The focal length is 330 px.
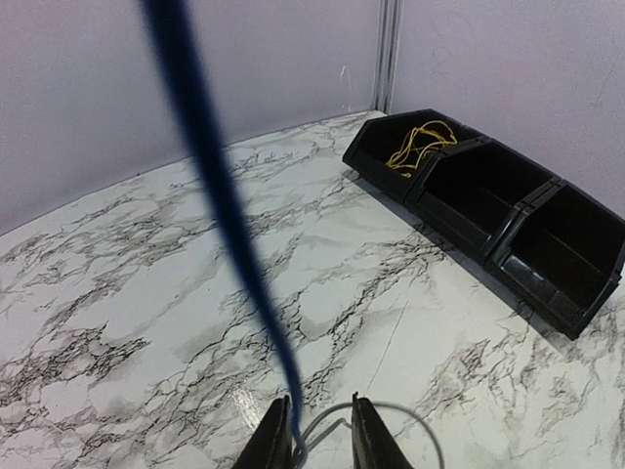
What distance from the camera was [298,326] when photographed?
0.919ft

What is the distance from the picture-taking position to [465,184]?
42.0cm

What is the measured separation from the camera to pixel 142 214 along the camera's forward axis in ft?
1.307

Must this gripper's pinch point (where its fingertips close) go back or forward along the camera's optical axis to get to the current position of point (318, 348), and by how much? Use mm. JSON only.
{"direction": "forward", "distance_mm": 172}

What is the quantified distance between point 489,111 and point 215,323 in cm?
56.2

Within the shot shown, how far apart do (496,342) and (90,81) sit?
0.612 metres

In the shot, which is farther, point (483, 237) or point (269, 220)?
point (269, 220)

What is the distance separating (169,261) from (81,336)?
0.416ft

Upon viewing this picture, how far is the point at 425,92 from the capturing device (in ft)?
2.047

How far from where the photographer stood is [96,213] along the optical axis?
40.0 cm

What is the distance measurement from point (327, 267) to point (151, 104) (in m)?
0.388

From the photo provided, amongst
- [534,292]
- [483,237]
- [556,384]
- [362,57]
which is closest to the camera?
[556,384]

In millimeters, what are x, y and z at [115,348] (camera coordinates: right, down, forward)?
(-185, 98, 251)

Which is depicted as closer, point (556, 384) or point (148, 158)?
point (556, 384)

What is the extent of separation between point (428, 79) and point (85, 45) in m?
0.625

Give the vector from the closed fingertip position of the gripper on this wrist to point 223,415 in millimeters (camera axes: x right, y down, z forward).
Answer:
(-73, 78, 124)

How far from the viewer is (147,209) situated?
405 mm

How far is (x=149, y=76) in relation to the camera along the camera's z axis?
1.394ft

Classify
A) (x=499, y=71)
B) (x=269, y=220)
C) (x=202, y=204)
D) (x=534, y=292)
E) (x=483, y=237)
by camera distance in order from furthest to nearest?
1. (x=499, y=71)
2. (x=202, y=204)
3. (x=269, y=220)
4. (x=483, y=237)
5. (x=534, y=292)

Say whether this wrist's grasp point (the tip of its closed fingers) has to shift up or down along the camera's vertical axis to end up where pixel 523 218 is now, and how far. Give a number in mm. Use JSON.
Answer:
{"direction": "up", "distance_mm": 75}

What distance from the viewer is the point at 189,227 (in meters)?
0.379

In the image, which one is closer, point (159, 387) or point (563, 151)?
point (159, 387)

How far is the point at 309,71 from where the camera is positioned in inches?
23.03

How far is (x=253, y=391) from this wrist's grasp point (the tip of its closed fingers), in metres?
0.163

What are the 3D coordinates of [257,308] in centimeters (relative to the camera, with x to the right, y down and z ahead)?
(-5.7, 6.2, 29.7)

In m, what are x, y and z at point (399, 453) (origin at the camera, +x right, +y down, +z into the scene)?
(0.018, 0.047, 0.062)

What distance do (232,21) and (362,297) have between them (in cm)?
47.2
